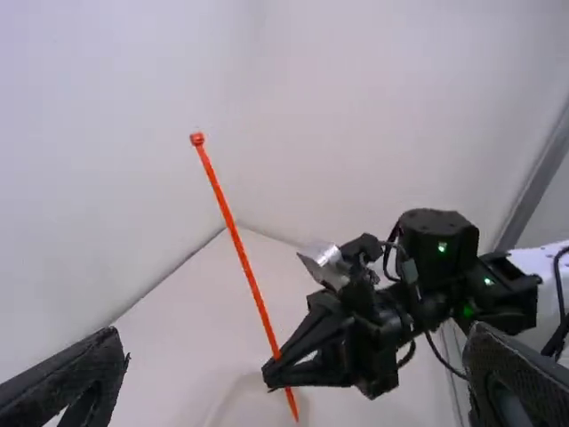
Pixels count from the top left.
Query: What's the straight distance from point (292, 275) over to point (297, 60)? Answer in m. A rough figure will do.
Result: 0.59 meters
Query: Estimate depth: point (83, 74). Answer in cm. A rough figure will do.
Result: 45 centimeters
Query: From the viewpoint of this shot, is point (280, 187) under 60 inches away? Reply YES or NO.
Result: YES
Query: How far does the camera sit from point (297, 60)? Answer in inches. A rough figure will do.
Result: 37 inches
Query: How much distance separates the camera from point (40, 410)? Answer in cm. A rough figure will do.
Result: 6 centimeters
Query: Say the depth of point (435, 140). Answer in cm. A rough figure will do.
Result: 92 centimeters
